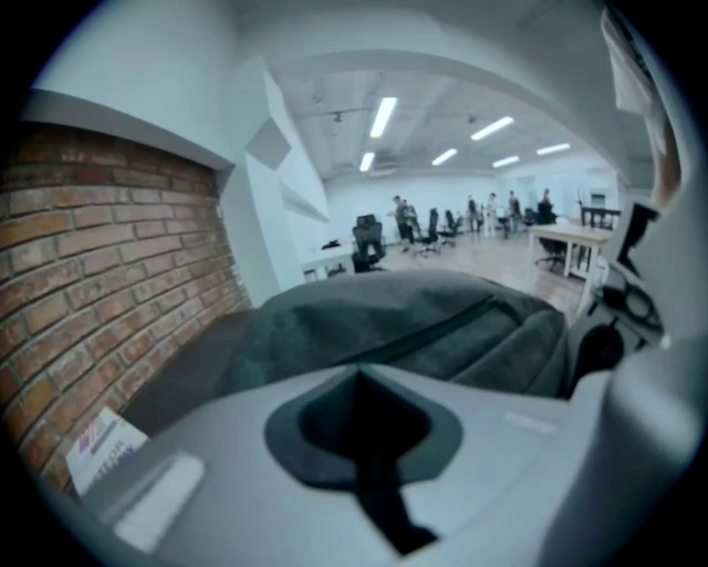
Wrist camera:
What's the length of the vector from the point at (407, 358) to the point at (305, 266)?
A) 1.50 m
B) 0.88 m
A) 1.50 m
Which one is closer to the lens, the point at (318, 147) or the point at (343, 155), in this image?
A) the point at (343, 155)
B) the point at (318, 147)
B) the point at (318, 147)
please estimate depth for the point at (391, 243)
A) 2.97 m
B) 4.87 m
B) 4.87 m
